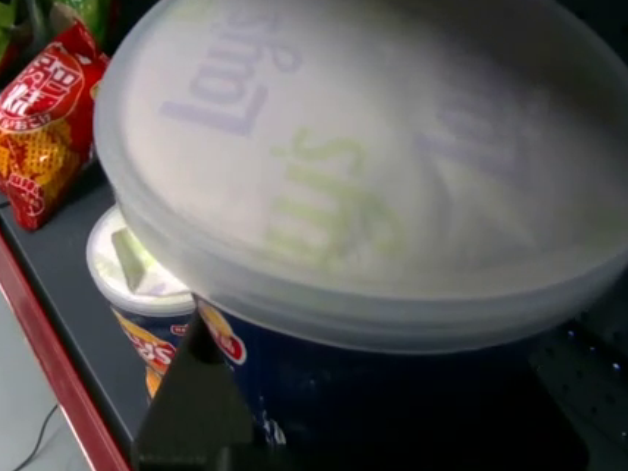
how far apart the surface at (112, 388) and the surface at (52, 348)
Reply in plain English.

That's roughly 0.069m.

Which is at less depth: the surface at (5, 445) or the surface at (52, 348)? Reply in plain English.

That would be the surface at (52, 348).

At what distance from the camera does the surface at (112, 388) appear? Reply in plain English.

Estimated at 0.367m.

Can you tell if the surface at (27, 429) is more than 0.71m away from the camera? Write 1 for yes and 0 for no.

1

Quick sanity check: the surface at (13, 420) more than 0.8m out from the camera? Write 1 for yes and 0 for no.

1

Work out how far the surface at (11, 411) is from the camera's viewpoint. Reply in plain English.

It's roughly 1.212m from the lens.

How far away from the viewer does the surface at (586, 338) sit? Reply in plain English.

The camera is 0.382m from the surface at (586, 338).

